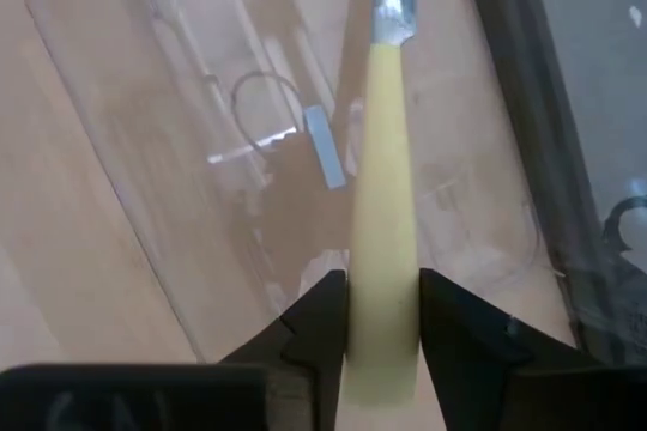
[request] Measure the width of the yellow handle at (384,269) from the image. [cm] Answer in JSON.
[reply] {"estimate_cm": 1.7}
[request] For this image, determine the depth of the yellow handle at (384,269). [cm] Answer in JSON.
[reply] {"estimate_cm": 9.9}
